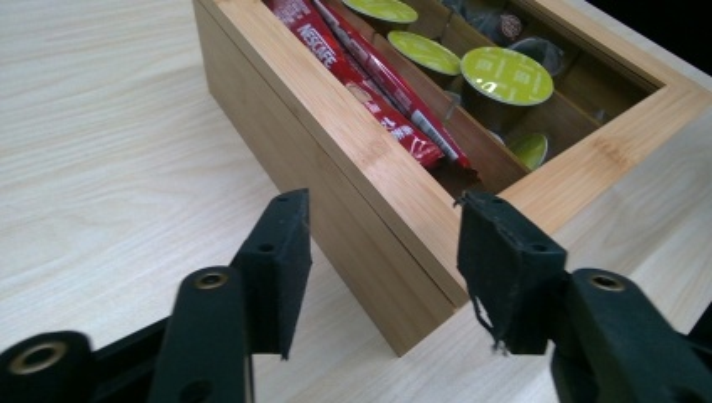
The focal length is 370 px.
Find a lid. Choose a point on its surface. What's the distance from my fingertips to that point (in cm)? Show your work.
Where the fingertips would meet: pixel (387, 225), depth ≈ 11.4 cm
Lid: pixel (502, 73), depth ≈ 20.7 cm
Ahead = object depth − fingertip depth = 20.7 − 11.4 = 9.3 cm
Right of the fingertips ≈ 7.4 cm
Down from the fingertips ≈ -8.1 cm
Straight-line distance = √(ahead² + right² + down²) = √(9.3² + 7.4² + (-8.1)²) = 14.4 cm
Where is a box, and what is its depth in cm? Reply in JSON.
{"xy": [361, 227], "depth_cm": 16.1}
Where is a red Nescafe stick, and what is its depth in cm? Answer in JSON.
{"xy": [376, 66], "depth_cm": 20.3}
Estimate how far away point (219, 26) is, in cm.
20.2
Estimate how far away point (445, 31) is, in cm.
25.8
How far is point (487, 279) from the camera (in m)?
0.085
